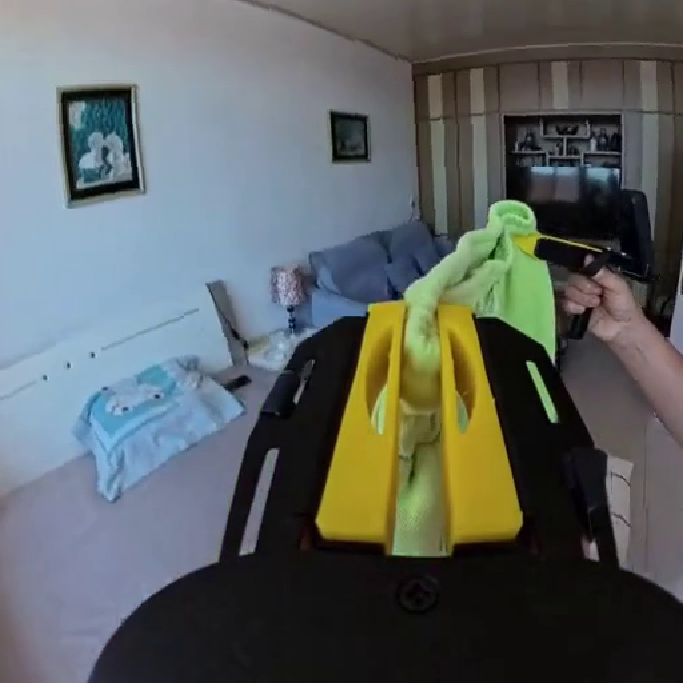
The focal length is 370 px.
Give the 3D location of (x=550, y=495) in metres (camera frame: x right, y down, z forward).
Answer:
(0.040, 0.031, 0.063)

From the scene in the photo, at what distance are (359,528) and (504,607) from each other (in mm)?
30

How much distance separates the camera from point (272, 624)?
4.8cm

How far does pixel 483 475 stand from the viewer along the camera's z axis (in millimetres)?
69

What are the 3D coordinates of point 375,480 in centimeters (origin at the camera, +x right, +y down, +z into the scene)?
(0.6, 2.8, 7.3)

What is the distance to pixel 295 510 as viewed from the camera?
6.9 centimetres

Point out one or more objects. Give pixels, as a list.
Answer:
- pale blue pillow (151,435)
- grey-sheeted bed (51,562)

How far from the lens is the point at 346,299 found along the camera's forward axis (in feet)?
8.84

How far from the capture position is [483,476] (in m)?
0.07

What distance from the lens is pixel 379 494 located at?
70 mm

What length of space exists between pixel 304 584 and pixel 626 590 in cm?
5.1

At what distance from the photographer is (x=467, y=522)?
6.3 cm

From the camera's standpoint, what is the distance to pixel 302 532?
66mm

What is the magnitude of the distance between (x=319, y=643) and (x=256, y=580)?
1.4 cm
